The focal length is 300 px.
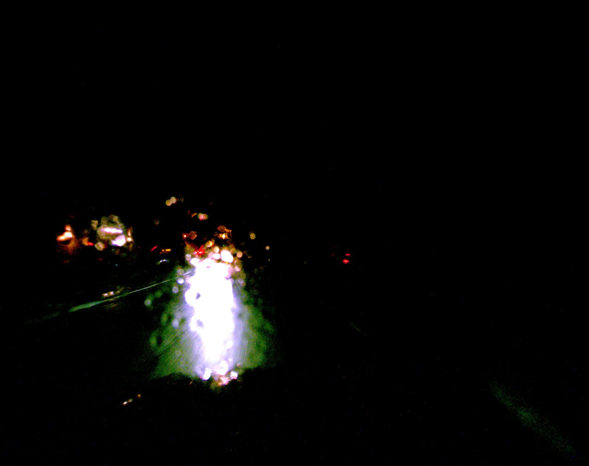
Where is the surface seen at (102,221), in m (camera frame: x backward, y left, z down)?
(-30.73, 21.42, -1.33)

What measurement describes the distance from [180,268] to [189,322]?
23.4m

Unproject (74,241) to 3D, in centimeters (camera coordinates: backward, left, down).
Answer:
(-2675, 2181, 72)

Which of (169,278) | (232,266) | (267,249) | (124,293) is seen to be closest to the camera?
(124,293)

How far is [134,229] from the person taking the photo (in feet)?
119

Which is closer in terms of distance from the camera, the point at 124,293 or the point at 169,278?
the point at 124,293

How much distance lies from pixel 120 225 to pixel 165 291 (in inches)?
1045

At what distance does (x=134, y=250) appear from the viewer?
119 ft

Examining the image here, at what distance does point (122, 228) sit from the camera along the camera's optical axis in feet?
112

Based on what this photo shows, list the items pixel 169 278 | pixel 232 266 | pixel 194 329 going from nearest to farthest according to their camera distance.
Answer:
pixel 194 329, pixel 169 278, pixel 232 266

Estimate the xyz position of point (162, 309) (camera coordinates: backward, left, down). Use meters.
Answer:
(-8.32, 4.01, 2.24)

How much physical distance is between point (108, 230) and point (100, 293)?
23.2 meters

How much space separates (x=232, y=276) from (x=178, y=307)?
15074mm

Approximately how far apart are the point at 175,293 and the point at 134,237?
94.9 ft

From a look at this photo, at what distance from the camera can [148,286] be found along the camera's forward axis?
14625mm

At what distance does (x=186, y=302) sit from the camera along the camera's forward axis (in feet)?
31.3

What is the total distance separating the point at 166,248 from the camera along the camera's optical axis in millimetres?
53560

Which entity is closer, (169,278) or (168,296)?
(168,296)

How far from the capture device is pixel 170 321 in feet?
21.6

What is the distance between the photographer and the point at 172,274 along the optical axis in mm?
22209

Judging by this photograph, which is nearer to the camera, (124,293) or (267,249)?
(124,293)

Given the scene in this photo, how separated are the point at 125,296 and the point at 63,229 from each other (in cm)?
2073

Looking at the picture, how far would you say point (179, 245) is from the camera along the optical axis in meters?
27.3
